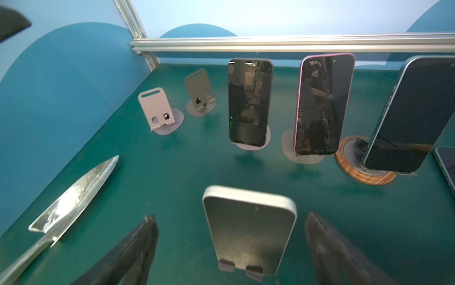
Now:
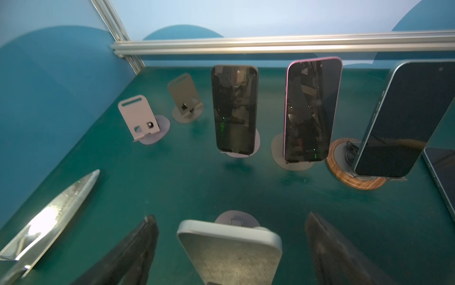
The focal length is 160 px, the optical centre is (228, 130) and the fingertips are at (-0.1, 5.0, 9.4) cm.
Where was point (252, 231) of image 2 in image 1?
[270, 198]
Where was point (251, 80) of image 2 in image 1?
[259, 81]
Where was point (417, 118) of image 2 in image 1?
[428, 113]
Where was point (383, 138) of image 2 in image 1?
[393, 133]
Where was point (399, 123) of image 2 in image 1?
[409, 118]
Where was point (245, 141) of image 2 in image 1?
[257, 133]
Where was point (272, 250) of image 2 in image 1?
[287, 216]
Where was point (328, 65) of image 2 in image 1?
[340, 61]
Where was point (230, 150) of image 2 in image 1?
[242, 142]
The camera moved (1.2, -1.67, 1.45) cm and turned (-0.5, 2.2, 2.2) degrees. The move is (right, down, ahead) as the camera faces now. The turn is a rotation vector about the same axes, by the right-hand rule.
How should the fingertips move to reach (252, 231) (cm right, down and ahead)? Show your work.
In image 1: (270, 198)
Lens distortion: small
Corrected for the turn = (270, 198) rotated by (0.5, -2.2, -2.2) degrees = (266, 194)
Shift in y = 194 − 231 = -37 px
Pixels from centre = 194 − 130 = 64 px
Depth = (focal length × move down − pixels from centre × move ahead) / shift = (160 × (-1.67) − 64 × 1.45) / (-37) = (-267.2 − 92.8) / (-37) = -360 / (-37) = 9.7 cm
Right of the camera ≈ 1.5 cm
Down from the camera ≈ 5.7 cm
Offset = (right, down, depth) − fingertips = (1.5, 5.7, 9.7) − (-0.1, 5.0, 9.4) = (1.6, 0.7, 0.3) cm
Between the fingers? yes
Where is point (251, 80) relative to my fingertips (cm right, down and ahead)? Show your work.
In image 1: (259, 81)
Lens distortion: small
Corrected for the turn = (259, 81) rotated by (0.5, -2.2, -2.2) degrees = (251, 79)
Shift in y = 79 − 80 = -1 px, too small to triangulate
Estimated depth ≈ 22.9 cm
Right of the camera ≈ 3.2 cm
Down from the camera ≈ -6.6 cm
Offset = (right, down, depth) − fingertips = (3.2, -6.6, 22.9) − (-0.1, 5.0, 9.4) = (3.3, -11.6, 13.5) cm
Between the fingers? no
